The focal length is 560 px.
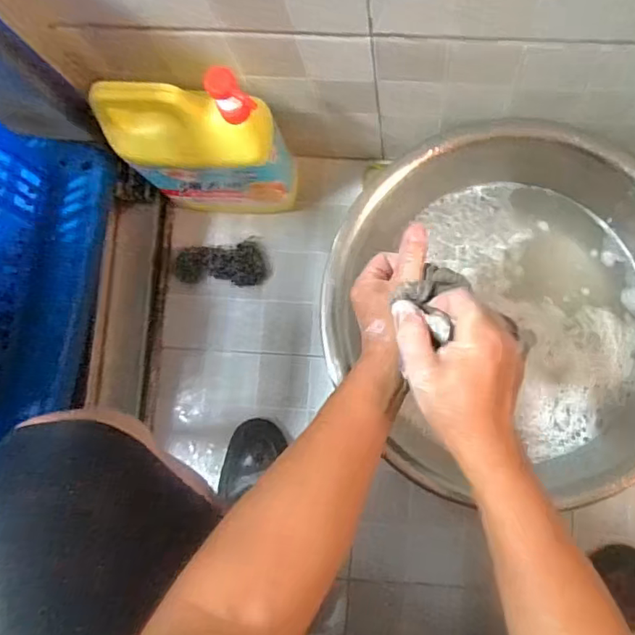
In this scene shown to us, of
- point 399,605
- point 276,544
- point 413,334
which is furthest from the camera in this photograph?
point 399,605

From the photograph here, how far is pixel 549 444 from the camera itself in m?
0.681

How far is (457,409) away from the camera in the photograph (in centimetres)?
40.3

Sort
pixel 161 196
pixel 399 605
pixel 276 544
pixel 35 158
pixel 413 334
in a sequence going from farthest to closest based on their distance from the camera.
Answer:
pixel 161 196
pixel 399 605
pixel 35 158
pixel 413 334
pixel 276 544

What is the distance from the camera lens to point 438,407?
40.8cm

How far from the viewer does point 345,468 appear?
0.419m

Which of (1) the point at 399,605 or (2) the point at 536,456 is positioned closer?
(2) the point at 536,456

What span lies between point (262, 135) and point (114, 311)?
0.338 meters

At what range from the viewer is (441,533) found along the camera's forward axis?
0.754m

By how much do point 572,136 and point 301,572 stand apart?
57.3 cm

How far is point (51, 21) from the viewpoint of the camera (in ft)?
1.994

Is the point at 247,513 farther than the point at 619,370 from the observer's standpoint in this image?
No

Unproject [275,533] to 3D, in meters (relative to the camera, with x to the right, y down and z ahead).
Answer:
(-0.027, 0.148, 0.384)

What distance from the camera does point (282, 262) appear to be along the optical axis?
2.723 feet

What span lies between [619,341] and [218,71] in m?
0.575

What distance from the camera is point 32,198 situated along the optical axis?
0.672 meters

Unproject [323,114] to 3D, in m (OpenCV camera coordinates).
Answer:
(0.011, -0.248, 0.688)

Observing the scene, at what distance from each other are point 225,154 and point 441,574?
2.000 ft

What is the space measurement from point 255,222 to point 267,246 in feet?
0.137

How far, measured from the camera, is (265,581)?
36.8 cm

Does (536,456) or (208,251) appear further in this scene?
(208,251)

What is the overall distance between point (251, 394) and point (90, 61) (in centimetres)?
45.1

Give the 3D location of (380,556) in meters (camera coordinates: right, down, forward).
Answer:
(0.090, 0.334, 0.766)
